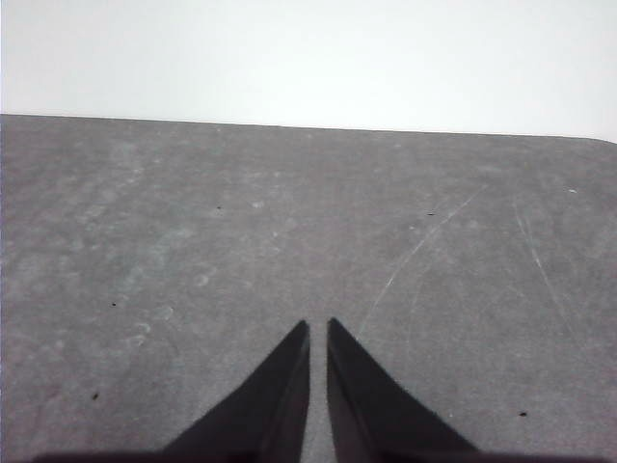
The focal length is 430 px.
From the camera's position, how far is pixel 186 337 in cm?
29.6

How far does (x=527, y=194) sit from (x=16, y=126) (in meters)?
0.701

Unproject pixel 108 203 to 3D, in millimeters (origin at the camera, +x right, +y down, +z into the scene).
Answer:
(-215, -28, 452)

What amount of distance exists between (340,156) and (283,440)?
1.754 ft

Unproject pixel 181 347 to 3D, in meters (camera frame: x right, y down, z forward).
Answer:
(-0.088, 0.077, 0.287)

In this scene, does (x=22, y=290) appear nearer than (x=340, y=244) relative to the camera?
Yes

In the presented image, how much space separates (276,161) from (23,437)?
41.1 centimetres

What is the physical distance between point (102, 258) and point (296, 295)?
0.552ft

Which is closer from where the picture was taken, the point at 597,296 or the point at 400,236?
the point at 597,296

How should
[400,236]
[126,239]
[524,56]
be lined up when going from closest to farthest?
[126,239]
[400,236]
[524,56]

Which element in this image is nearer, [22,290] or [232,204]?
[22,290]

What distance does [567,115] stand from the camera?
2.236 feet

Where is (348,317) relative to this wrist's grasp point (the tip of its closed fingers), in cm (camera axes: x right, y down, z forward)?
(2.3, 3.5, 19.7)

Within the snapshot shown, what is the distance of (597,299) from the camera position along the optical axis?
0.353 meters

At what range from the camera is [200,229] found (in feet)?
1.368

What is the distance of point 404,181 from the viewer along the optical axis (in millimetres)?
536

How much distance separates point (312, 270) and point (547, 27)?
519 millimetres

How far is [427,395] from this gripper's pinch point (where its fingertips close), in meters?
0.171

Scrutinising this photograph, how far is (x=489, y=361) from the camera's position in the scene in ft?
0.954

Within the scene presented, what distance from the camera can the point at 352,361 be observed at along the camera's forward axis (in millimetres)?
95

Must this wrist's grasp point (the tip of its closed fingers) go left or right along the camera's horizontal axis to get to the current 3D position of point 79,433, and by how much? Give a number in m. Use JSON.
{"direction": "left", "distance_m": 0.126}

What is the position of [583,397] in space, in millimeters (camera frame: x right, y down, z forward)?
(165, 103, 269)

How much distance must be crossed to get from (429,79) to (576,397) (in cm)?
50.3

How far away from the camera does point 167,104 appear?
0.667 metres

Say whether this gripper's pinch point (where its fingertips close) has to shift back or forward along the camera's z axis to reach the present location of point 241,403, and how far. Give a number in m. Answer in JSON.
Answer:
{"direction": "back", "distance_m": 0.044}

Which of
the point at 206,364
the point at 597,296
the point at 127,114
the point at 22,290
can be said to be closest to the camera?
the point at 206,364

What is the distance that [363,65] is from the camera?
0.638 metres
